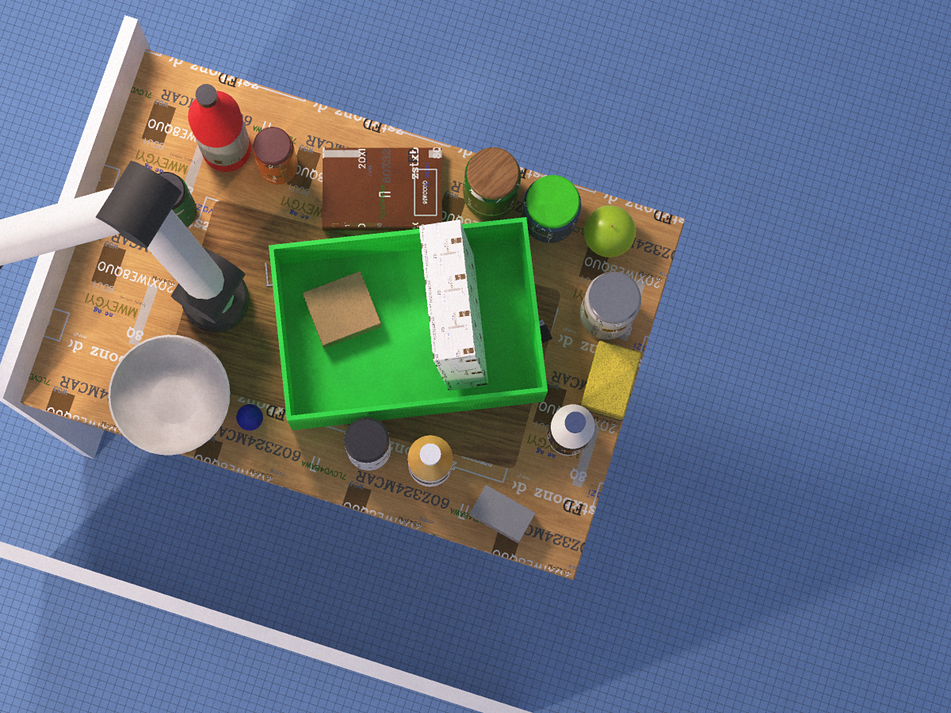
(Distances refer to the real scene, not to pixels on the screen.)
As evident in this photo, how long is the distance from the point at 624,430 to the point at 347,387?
2.899 feet

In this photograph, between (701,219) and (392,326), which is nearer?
(392,326)

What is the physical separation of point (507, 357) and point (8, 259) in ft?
2.625

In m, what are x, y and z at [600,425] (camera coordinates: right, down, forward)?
(0.188, 0.104, 3.213)

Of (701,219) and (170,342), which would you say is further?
(701,219)

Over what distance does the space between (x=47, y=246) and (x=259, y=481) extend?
1.240m

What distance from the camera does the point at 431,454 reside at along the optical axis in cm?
303.0

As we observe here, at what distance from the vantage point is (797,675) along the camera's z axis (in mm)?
3893

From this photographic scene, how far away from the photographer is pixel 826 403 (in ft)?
13.023

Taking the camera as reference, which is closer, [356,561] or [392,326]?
[392,326]

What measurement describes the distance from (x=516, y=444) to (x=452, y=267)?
30.5 cm

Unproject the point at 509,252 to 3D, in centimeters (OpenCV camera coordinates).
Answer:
(5.2, -15.9, 324.6)

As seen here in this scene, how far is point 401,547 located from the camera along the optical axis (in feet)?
12.835

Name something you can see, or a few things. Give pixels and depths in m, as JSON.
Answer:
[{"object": "jar", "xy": [275, 155], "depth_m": 3.131}, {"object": "bottle", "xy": [570, 429], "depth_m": 3.047}]

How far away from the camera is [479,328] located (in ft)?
10.329

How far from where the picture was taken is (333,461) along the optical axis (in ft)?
10.487

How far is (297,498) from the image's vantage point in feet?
12.866

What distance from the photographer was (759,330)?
398.8cm
